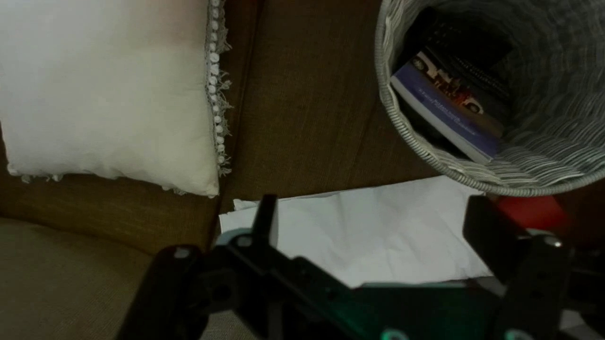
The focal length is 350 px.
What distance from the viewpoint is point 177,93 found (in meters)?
0.570

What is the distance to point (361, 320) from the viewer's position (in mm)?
73

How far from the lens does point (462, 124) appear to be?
428mm

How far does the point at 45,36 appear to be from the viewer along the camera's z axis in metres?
0.537

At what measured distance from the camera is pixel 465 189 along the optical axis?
59.5 centimetres

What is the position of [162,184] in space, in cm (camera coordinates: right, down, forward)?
(-25.9, 2.4, 62.9)

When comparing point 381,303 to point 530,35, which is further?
point 530,35

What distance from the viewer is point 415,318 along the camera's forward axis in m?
0.084

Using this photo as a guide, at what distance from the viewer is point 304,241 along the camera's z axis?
0.651 meters

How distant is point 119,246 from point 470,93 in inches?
28.20

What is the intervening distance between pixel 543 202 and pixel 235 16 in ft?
1.988

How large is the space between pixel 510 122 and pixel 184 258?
0.536 metres

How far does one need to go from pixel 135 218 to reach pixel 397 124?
1.980 feet

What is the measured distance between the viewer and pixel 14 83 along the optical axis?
22.24 inches

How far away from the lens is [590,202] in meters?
0.556

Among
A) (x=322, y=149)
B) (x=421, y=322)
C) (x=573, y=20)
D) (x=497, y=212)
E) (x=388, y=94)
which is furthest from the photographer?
(x=322, y=149)

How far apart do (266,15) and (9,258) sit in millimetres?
638

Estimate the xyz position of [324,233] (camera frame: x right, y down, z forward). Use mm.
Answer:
(35, 115, 642)

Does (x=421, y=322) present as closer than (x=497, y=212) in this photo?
Yes

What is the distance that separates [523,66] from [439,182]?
217mm

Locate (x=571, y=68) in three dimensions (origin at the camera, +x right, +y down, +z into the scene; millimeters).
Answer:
(334, -129, 436)

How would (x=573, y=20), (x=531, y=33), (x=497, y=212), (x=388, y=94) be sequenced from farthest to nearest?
1. (x=531, y=33)
2. (x=573, y=20)
3. (x=388, y=94)
4. (x=497, y=212)

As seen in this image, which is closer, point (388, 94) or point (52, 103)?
point (388, 94)
